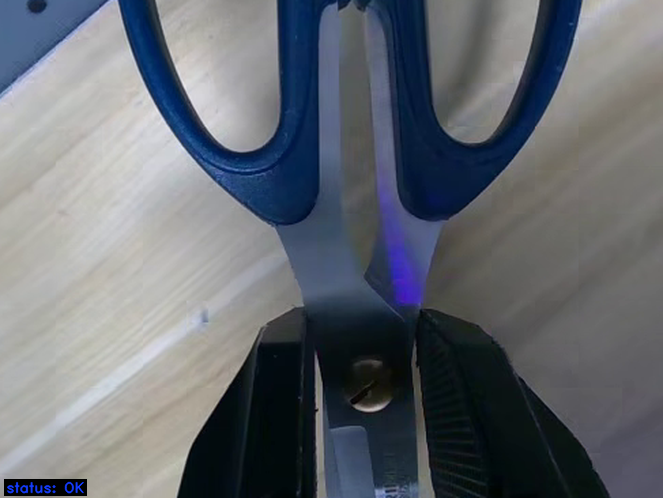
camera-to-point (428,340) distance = 8.9 centimeters.
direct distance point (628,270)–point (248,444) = 9.7 centimeters.
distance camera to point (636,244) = 12.1 centimeters.
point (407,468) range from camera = 10.0 centimeters.
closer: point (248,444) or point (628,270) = Point (248,444).
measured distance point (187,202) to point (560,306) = 9.8 centimeters.
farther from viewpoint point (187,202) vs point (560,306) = Point (187,202).
